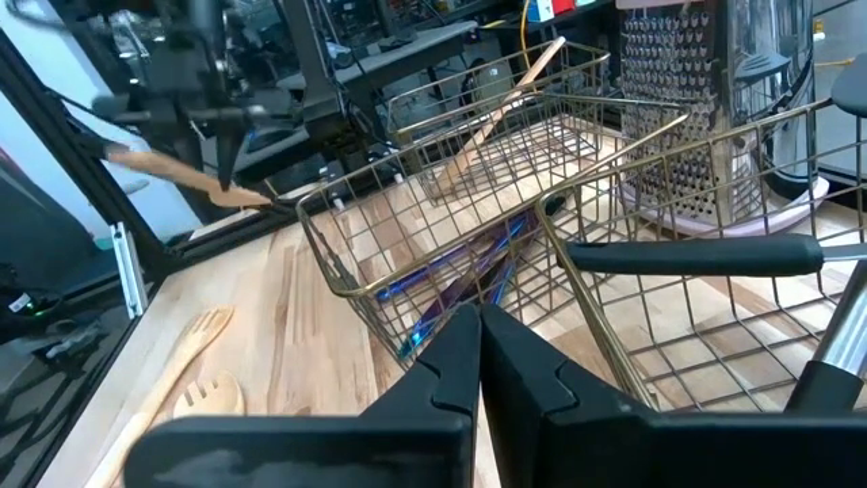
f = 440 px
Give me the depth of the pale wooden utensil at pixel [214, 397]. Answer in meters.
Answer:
0.40 m.
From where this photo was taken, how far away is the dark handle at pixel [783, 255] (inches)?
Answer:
8 in.
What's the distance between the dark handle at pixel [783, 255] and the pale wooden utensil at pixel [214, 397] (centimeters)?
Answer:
44 cm.
